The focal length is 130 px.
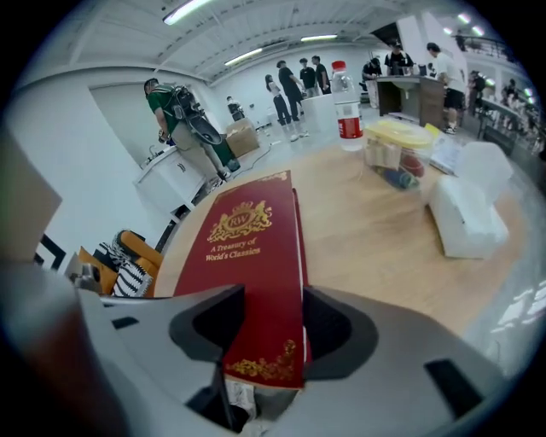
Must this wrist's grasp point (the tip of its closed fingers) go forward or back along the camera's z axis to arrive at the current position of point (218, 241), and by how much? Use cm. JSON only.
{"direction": "forward", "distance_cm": 5.4}

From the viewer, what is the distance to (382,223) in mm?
144

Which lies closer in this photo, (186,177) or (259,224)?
(259,224)

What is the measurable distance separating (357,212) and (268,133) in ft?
12.474

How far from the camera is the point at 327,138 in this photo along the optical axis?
158.8cm

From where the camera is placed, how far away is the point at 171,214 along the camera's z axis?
4.745 feet

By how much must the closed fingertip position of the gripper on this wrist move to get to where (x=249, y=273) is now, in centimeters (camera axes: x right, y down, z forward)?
(-1.8, 0.0, 1.7)

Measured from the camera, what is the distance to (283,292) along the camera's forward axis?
0.349ft

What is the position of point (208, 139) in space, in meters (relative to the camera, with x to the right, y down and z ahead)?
(-0.791, -0.992, 1.309)

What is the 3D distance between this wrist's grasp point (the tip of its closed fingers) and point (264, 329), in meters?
0.044

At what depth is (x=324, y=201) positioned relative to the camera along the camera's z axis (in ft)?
0.684

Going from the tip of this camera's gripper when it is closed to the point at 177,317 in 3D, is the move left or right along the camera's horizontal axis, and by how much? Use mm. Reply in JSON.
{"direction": "left", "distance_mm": 42}

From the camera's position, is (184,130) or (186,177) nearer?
(184,130)

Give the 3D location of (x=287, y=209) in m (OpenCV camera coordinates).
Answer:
(0.017, -0.014, 0.151)

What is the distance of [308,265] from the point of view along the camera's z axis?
0.149 m

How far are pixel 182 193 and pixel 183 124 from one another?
0.806m

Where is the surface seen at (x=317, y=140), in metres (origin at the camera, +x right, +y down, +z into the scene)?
(0.639, -1.182, 1.645)

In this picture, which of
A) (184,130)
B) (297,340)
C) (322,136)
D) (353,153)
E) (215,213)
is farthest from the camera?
(322,136)

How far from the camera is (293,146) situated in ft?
5.825

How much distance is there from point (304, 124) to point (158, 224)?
350.5 cm

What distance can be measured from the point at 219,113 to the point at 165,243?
14.915ft

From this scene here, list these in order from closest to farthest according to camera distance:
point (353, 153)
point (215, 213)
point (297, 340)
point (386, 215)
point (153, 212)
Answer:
point (297, 340) < point (386, 215) < point (215, 213) < point (353, 153) < point (153, 212)

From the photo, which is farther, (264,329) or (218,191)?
(218,191)

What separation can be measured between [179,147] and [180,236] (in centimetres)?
151.0

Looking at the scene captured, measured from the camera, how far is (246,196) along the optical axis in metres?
0.203

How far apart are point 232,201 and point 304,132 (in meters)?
2.511

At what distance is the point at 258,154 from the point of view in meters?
2.116
